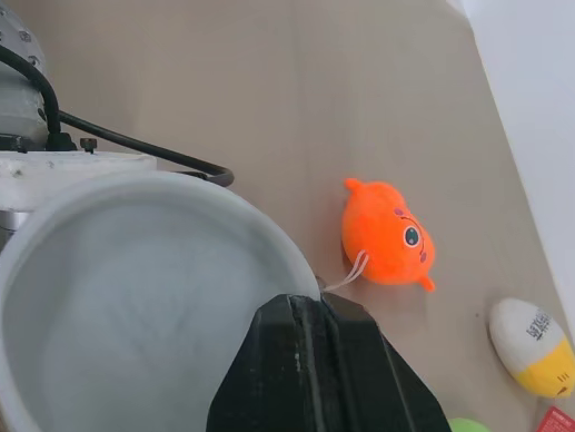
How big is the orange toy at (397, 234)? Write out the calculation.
True span: about 6.6 cm
Edge pixels: (343, 231), (429, 237)
Apparent span = sqrt((429 - 343)^2 + (237 - 231)^2) = 86 px
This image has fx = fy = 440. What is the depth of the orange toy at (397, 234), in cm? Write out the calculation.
Distance = focal length * true span / apparent span = 440 * 6.6 / 86 = 33.8 cm
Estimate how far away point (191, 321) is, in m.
0.108
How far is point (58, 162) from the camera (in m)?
0.120
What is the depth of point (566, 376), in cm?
38.6
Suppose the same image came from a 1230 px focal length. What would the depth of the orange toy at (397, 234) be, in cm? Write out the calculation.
Distance = focal length * true span / apparent span = 1230 * 6.6 / 86 = 94.4 cm
